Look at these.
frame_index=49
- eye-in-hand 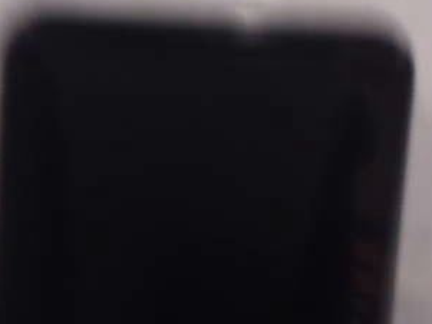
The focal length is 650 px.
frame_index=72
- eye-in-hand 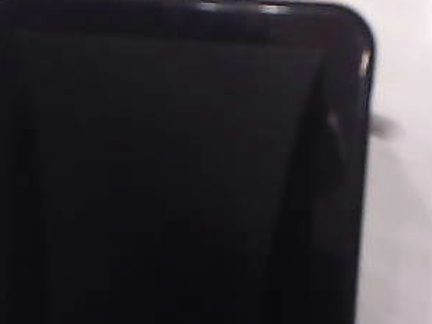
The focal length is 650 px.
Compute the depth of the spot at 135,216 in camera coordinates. 8.4 cm
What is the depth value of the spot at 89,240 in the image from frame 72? 8.2 cm
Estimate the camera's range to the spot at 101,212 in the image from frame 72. 8.3 cm
